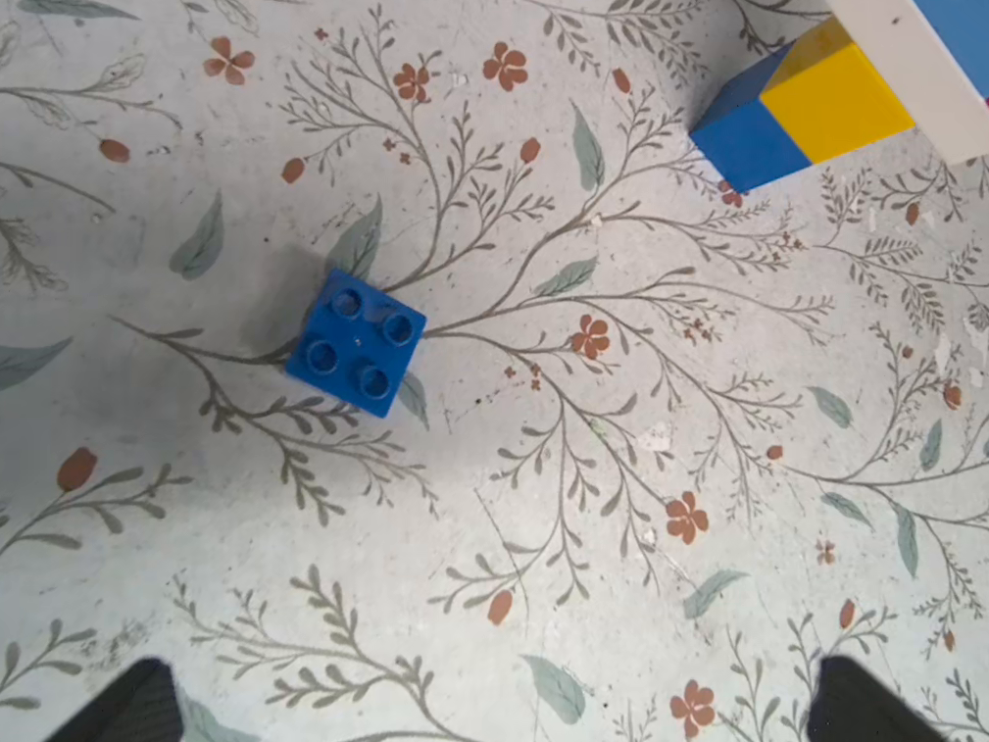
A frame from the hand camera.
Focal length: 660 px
Prompt: how far ahead along the gripper direction is the yellow brick @ (826, 93)
Response: 15.4 cm from the fingertips.

Prompt: Tell me the sideways distance I'd have to cover to line up with the yellow brick @ (826, 93).
Response: Should be 10.8 cm to the right.

Prompt: 5 cm forward along the gripper axis — would that still leave it short of the blue square studded brick @ (363, 330)? Yes or no?
Response: yes

Prompt: Where is the blue square studded brick @ (363, 330) left-right relative to the gripper fingers, and how far?
Response: It's 3.6 cm to the left.

Prompt: In the gripper's frame, where vertically is the yellow brick @ (826, 93) compared with the gripper's line of pointing?
Response: Just 5.3 cm up.

